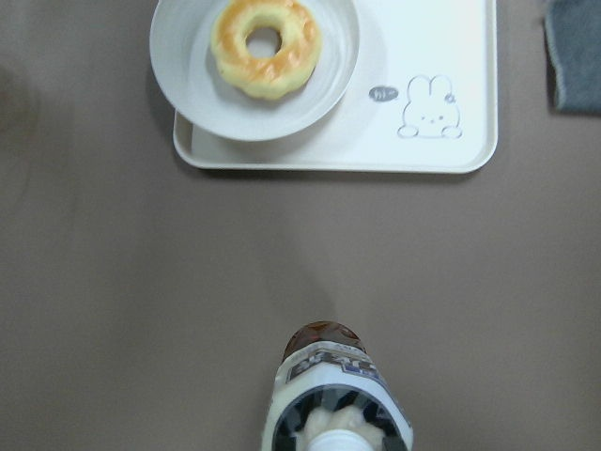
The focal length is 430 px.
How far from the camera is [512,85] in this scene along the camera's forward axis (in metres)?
0.418

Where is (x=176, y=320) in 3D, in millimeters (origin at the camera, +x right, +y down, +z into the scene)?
(-120, 92, 415)

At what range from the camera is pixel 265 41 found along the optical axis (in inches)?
16.93

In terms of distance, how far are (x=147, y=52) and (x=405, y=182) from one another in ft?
0.975

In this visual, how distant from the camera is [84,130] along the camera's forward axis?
44.8 centimetres

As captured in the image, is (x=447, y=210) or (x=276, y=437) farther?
(x=447, y=210)

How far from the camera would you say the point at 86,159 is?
0.443 metres

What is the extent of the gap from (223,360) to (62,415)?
164mm

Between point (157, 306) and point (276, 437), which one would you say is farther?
point (157, 306)

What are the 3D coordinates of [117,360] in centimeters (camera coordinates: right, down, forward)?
(-17.6, 13.0, 41.5)

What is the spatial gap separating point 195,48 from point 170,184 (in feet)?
0.454

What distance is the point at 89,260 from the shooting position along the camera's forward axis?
42.9cm

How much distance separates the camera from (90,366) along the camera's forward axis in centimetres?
41.6

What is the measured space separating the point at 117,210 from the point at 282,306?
19.0 cm

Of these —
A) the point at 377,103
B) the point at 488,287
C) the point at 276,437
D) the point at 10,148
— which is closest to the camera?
the point at 276,437

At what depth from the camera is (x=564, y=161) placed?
0.405 meters

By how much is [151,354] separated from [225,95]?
26.0 cm

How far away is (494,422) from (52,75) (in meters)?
0.551

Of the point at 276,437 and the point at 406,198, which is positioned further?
the point at 406,198

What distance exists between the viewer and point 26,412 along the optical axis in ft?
1.362

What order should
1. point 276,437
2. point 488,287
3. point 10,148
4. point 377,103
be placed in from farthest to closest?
point 10,148 → point 377,103 → point 488,287 → point 276,437

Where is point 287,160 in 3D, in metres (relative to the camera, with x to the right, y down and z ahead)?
(-0.014, -0.062, 0.423)

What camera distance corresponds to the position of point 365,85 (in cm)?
42.7
